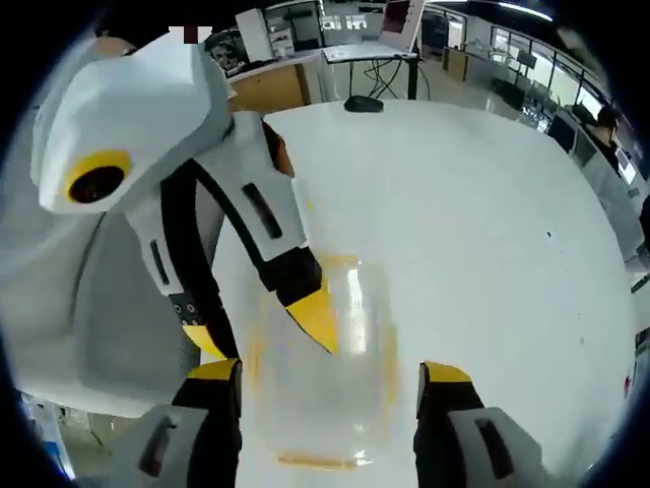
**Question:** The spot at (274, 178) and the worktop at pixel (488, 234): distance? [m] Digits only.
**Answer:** 0.319

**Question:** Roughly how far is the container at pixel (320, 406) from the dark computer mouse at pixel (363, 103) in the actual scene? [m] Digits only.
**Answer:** 0.607

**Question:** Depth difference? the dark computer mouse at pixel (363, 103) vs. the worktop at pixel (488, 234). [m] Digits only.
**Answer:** 0.170

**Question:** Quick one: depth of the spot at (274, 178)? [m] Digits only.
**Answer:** 0.080

